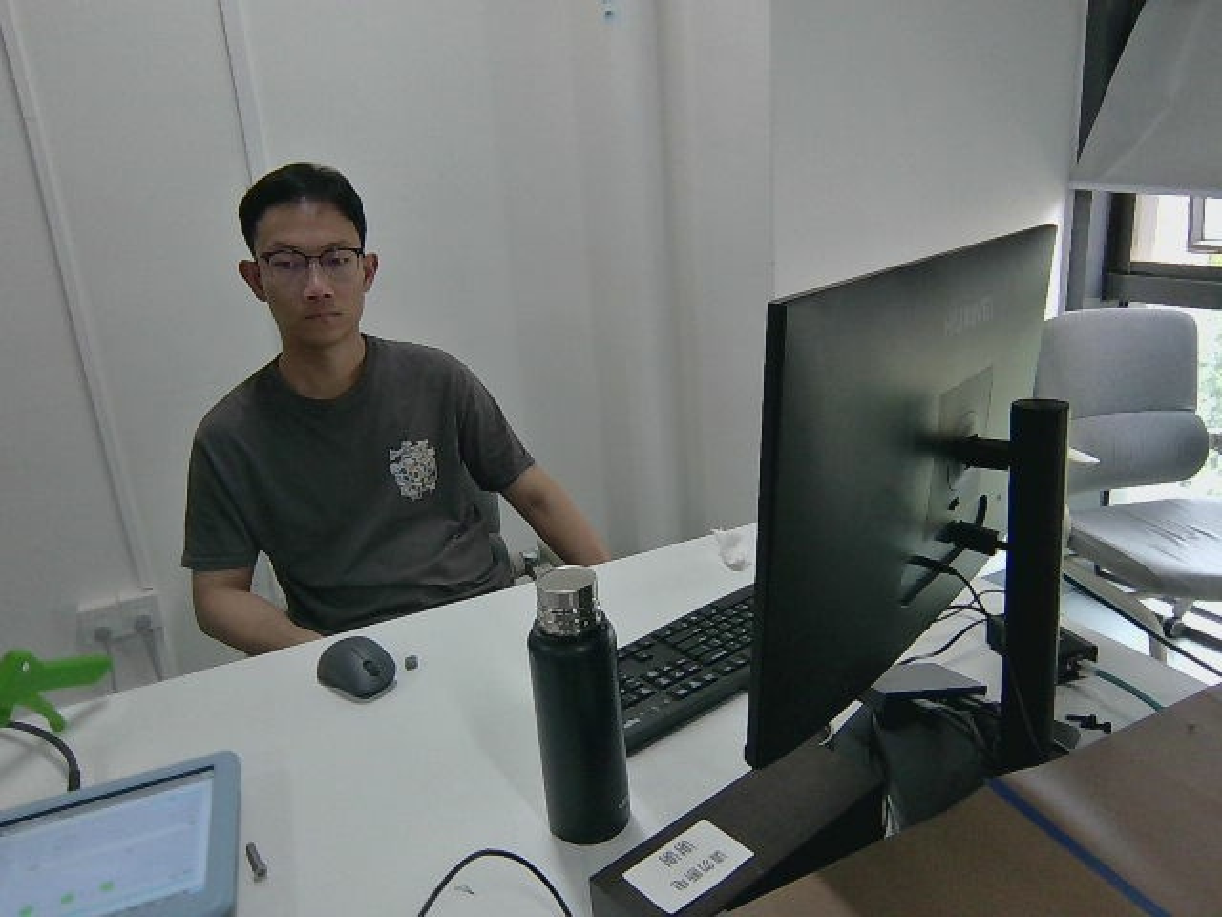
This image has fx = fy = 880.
To slide the monitor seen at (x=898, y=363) toward the centre of the photo, which side of it should I push, right or left?
Answer: right
If you packed items into a bag while scanning the picture left to right, would the monitor go in after the dark bottle seen at (x=569, y=640)?
Answer: yes
To drag a selection box from the center of the monitor to the center of the dark bottle seen at (x=569, y=640) in top-origin pixel coordinates, would the y displacement be positive or negative?
Answer: positive
